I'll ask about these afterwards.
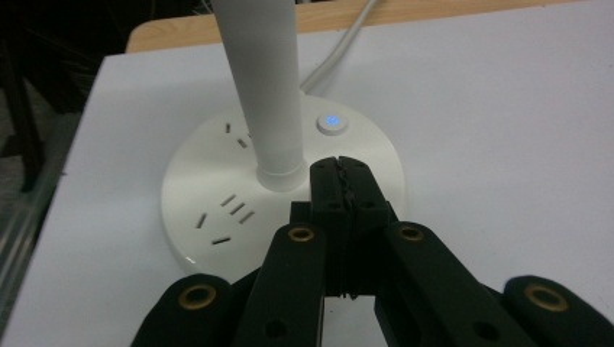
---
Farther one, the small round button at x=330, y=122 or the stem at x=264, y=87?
The small round button.
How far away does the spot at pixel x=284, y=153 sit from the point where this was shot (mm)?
Around 131 mm.
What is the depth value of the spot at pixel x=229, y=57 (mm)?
Around 98 mm.
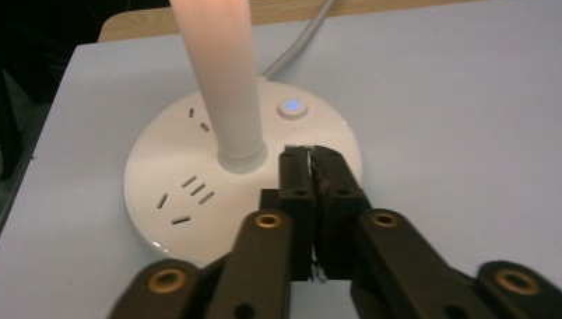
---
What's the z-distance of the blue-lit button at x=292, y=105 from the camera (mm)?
Around 167 mm.
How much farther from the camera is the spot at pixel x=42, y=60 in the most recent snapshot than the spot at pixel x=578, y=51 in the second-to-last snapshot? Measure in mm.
912 mm.
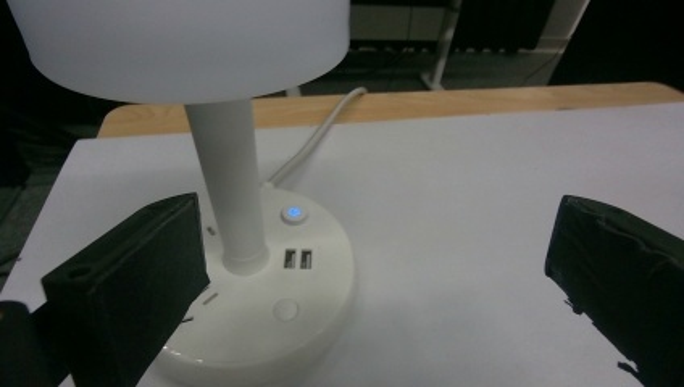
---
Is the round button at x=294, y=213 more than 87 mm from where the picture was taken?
Yes.
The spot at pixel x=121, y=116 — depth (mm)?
Around 372 mm.
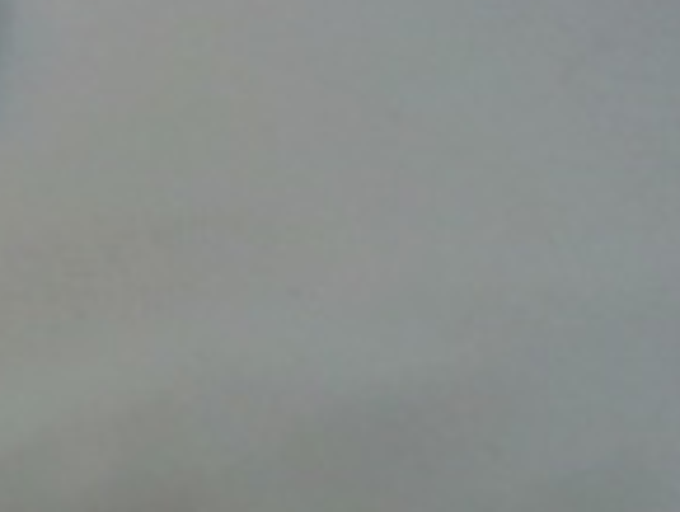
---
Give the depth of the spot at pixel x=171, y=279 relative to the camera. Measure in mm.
Around 195 mm.
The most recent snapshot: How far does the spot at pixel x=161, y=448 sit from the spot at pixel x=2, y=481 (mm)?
Around 27 mm.
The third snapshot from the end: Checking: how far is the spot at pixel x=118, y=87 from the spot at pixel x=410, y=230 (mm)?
Around 238 mm.
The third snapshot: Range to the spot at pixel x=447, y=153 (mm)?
Around 326 mm.
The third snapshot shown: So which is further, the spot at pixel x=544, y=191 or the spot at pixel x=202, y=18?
The spot at pixel x=544, y=191.
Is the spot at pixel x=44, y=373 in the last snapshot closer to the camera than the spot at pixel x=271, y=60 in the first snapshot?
No.
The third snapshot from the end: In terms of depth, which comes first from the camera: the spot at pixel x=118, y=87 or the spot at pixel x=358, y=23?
The spot at pixel x=118, y=87.
